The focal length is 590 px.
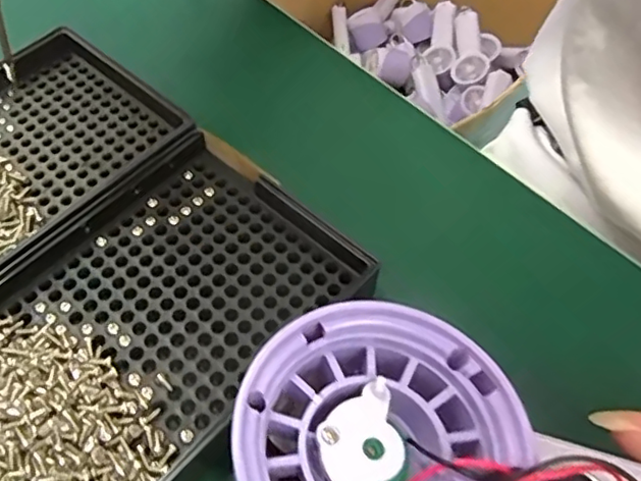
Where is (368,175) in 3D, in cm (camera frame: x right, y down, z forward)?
(2.4, -3.5, 33.0)

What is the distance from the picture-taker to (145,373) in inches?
6.96

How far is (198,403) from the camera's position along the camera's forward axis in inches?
6.85

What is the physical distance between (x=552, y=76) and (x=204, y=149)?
0.228 metres

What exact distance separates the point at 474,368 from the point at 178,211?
0.383 feet

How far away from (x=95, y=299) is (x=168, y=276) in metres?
0.025

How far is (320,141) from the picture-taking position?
0.344 m

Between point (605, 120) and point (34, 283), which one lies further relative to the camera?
point (605, 120)

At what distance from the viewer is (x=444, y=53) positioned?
1109mm

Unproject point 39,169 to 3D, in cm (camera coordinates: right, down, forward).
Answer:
(-10.9, -2.7, 21.6)

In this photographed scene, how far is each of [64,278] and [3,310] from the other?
0.071 ft

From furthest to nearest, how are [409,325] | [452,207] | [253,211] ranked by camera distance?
[452,207], [253,211], [409,325]

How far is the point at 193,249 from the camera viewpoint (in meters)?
0.202

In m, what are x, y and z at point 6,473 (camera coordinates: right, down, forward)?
(-0.081, 0.060, 0.146)

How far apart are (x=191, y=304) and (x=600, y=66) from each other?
8.04 inches

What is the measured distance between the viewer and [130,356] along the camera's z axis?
0.589 ft

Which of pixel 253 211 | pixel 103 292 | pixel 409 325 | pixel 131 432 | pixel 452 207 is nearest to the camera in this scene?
pixel 409 325

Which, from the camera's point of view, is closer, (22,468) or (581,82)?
(22,468)

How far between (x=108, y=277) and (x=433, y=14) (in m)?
1.093

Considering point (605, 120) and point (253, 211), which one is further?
point (605, 120)

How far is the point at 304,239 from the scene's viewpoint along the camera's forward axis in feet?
0.684

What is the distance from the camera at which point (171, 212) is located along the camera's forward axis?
0.690ft

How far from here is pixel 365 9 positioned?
1165 mm
